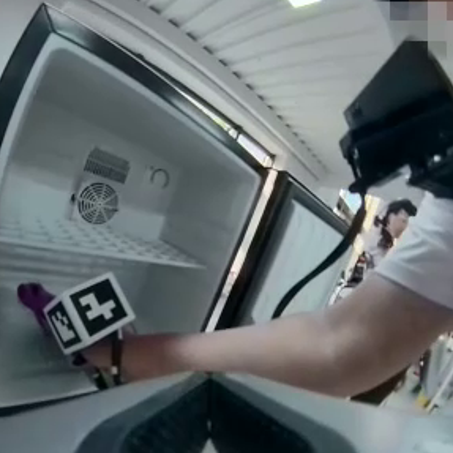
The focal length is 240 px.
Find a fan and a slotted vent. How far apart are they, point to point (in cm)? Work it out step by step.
Fan: at (97, 198), depth ~ 39.9 cm
Slotted vent: at (103, 164), depth ~ 38.4 cm
Offset in the image plane ~ 5.8 cm
Depth offset = 39.9 - 38.4 = 1.5 cm
Total distance = sqrt(offset in the image plane**2 + depth offset**2) = sqrt(5.8**2 + 1.5**2) = 6.0 cm
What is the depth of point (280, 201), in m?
0.372
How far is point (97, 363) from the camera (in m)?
0.271
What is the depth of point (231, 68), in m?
2.288
